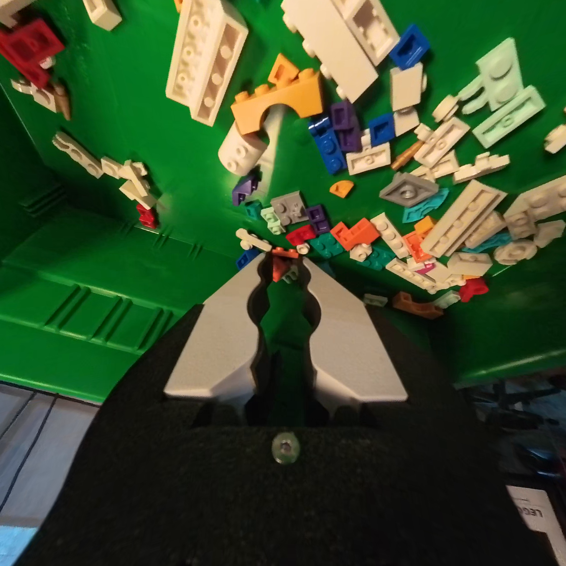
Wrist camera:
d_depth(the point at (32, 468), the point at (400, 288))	57.2 inches
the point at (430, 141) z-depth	3.4 inches
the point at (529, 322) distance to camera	4.6 inches
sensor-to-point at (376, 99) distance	3.3 inches
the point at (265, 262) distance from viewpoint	4.9 inches
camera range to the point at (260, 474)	1.8 inches
